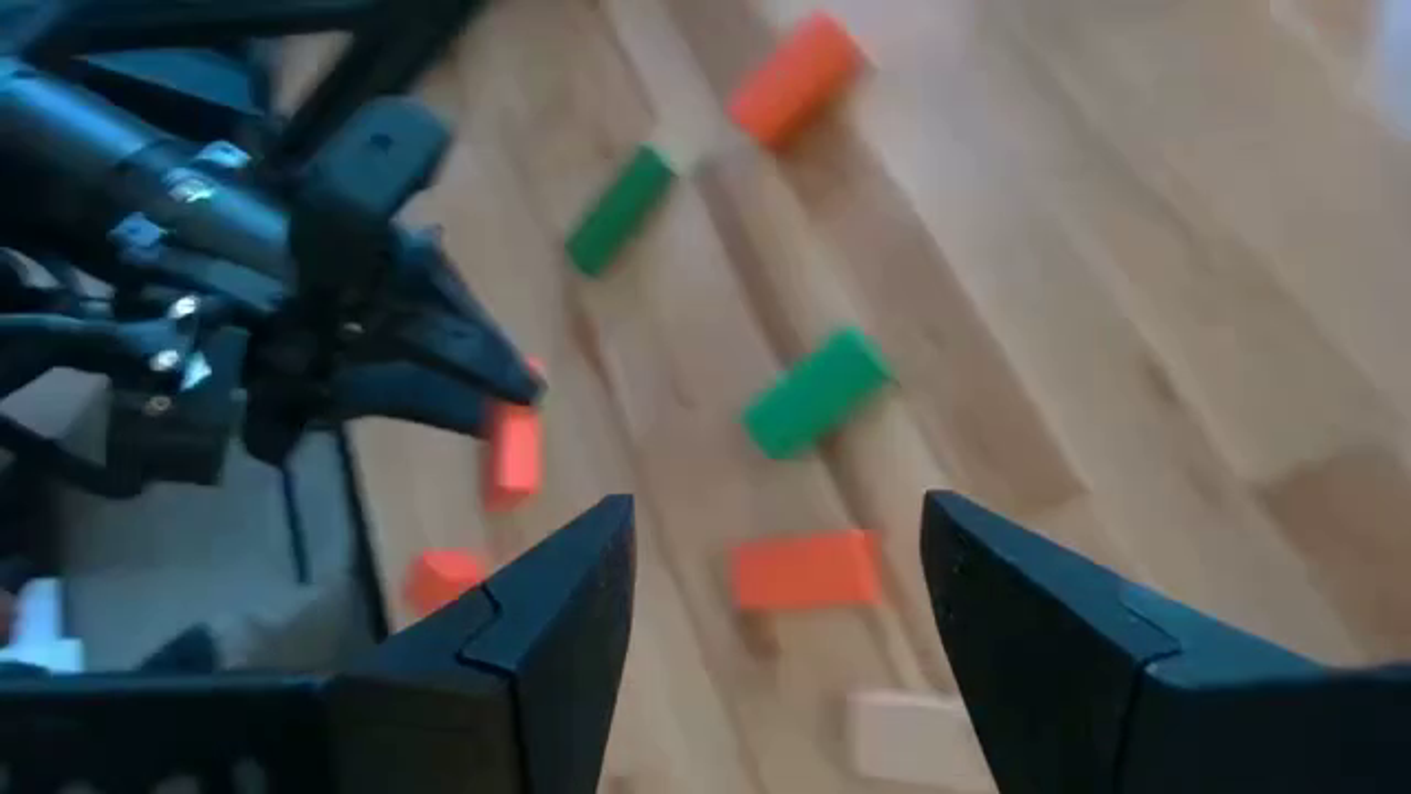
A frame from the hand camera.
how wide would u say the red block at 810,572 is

3.0 cm

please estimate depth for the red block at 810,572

30.0 cm

